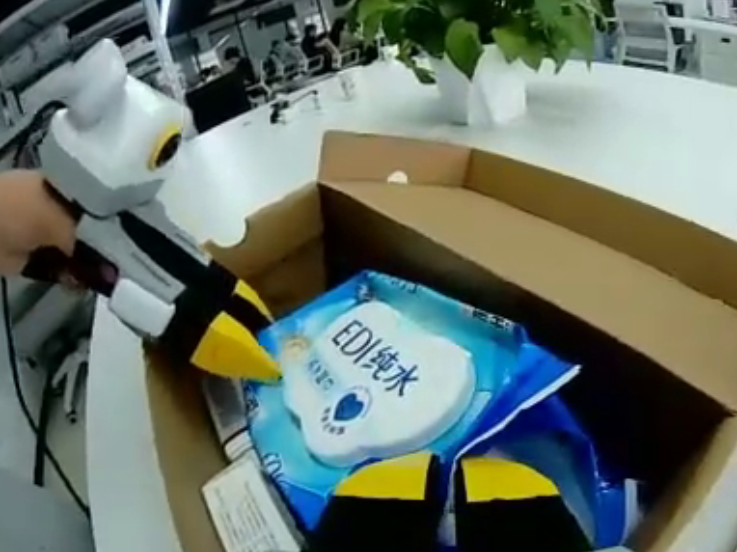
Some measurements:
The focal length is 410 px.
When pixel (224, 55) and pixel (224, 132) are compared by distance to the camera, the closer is pixel (224, 132).
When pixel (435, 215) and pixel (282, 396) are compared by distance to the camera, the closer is pixel (282, 396).
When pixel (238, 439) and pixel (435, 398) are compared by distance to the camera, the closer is pixel (435, 398).
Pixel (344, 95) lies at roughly 1115 millimetres from the camera.
